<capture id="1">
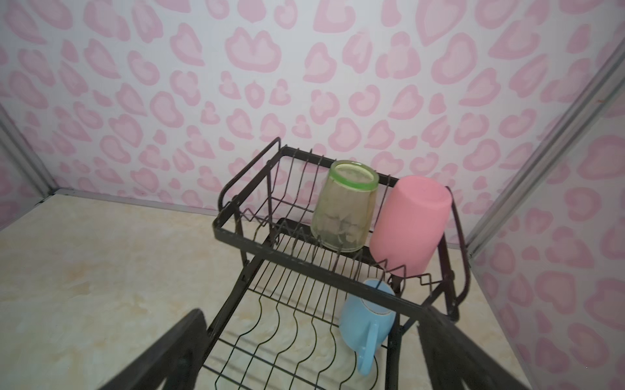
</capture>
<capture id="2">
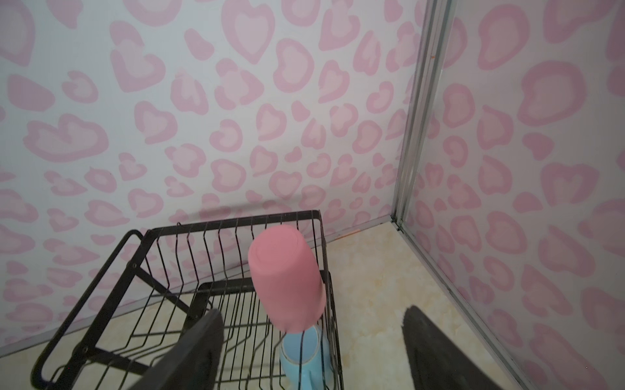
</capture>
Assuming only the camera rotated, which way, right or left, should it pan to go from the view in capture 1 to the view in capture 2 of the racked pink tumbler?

right

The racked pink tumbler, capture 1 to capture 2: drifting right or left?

left

